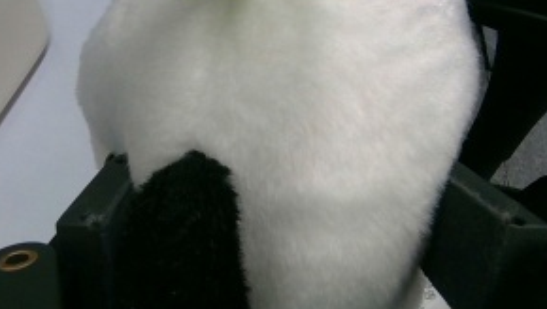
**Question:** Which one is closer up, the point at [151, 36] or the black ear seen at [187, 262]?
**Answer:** The black ear seen at [187, 262].

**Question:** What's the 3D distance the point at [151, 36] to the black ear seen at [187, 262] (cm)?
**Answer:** 5.5 cm.

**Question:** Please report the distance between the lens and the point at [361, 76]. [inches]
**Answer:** 2.8 in.

